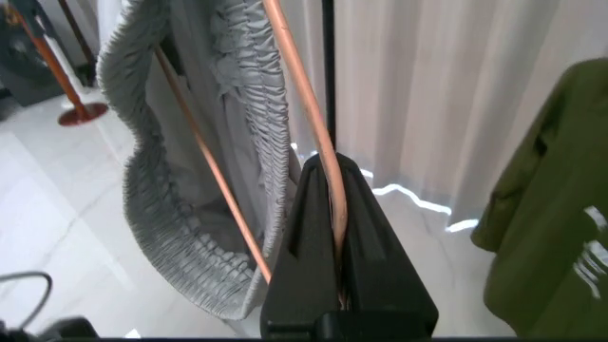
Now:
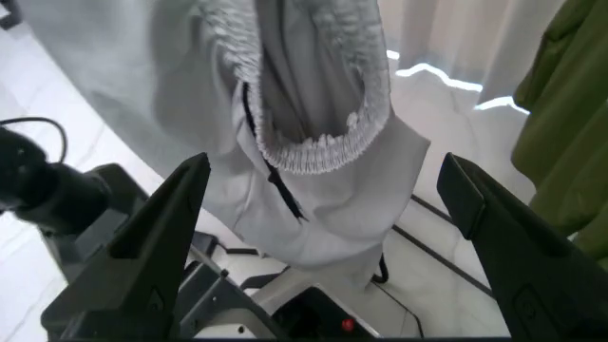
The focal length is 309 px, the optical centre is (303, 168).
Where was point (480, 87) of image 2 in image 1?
[448, 210]
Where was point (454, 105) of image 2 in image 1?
[426, 226]
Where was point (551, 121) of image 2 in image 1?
[522, 271]
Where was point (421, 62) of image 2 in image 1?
[393, 183]
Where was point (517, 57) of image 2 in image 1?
[478, 187]
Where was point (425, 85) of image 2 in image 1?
[398, 204]
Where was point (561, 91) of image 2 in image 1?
[527, 245]
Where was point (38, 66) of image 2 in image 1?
[14, 159]
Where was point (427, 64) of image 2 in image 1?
[398, 185]
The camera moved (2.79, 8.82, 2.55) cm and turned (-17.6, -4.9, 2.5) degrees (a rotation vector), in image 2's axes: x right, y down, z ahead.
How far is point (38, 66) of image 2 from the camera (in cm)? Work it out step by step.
Same point in image 1: (14, 159)
Lens distortion: too large to triangulate
Depth ≈ 224.1 cm
